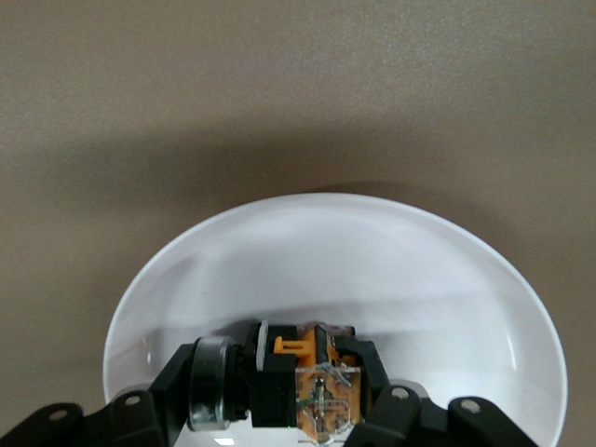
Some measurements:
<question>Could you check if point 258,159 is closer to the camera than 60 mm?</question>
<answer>no</answer>
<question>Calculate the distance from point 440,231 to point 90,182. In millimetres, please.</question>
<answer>137 mm</answer>
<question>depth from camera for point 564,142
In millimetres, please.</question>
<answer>128 mm</answer>
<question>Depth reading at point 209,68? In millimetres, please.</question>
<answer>129 mm</answer>
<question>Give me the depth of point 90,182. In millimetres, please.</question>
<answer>145 mm</answer>
